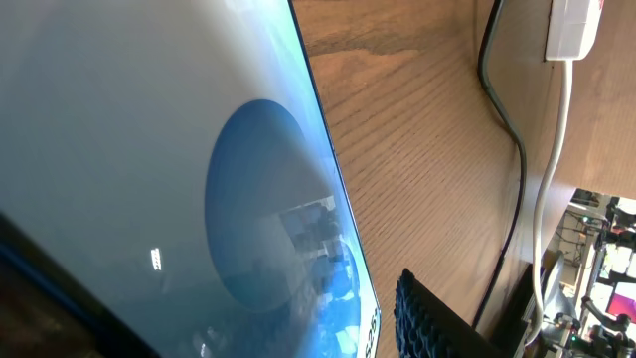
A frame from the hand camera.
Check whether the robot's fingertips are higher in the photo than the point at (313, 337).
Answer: Yes.
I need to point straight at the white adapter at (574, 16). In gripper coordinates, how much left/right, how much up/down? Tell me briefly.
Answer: It's 19.7 cm right and 7.7 cm up.
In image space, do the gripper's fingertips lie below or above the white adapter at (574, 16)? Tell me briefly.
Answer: In the image, the gripper's fingertips are below the white adapter at (574, 16).
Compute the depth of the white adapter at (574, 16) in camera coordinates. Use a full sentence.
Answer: The photo places the white adapter at (574, 16) at a depth of 24.7 cm.
